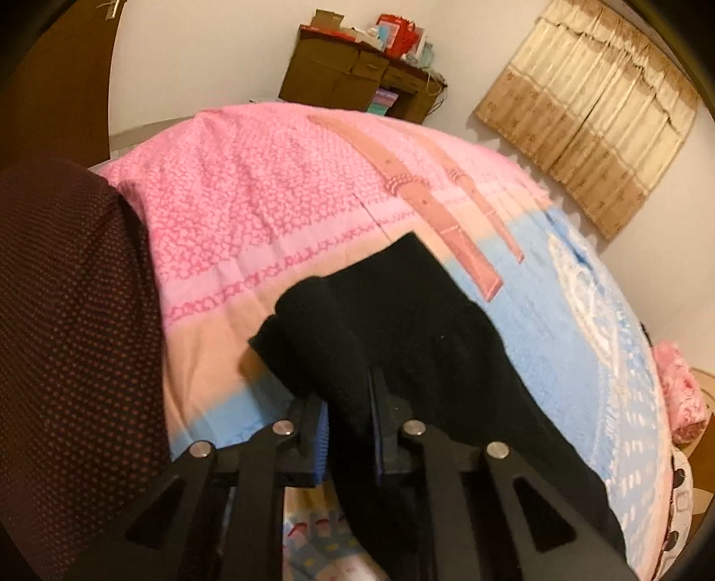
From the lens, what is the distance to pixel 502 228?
303mm

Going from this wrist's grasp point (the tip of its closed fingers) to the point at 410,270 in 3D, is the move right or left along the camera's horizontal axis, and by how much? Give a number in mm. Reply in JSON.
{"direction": "right", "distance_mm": 42}

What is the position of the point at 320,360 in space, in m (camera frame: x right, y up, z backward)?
(-0.012, -0.022, -0.110)

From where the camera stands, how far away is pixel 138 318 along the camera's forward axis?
0.11m

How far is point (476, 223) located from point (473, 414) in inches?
8.40

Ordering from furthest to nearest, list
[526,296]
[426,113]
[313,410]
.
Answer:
[426,113] > [526,296] > [313,410]

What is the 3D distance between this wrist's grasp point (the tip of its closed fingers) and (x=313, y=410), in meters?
0.04

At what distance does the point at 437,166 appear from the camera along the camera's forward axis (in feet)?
0.98

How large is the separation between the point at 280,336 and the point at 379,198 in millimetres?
152

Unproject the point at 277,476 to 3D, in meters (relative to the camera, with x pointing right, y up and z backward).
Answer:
(-0.019, -0.045, -0.061)

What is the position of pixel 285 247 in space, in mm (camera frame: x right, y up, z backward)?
(-40, 37, -167)

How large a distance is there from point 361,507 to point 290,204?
189 mm

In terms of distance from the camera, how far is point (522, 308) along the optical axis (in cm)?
23.3

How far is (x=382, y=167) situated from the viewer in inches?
9.59

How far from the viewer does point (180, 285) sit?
130 mm

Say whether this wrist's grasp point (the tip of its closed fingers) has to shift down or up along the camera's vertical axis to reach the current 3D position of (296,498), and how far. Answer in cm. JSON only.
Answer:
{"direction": "down", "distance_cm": 5.8}

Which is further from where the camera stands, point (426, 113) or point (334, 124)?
point (426, 113)

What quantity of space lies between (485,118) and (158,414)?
2.51 meters

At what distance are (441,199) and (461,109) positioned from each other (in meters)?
2.37

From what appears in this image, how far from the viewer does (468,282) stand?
0.21m

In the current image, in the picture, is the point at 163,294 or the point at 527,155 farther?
the point at 527,155

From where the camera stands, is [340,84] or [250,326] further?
[340,84]

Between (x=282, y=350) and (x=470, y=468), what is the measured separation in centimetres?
9.1

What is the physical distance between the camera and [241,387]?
123 mm

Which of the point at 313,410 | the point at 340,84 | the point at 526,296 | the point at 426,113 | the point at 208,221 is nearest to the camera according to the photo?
the point at 313,410

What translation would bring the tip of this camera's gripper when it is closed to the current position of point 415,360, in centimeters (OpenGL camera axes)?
(3.7, 0.4, -1.8)

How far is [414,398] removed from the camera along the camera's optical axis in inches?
5.47
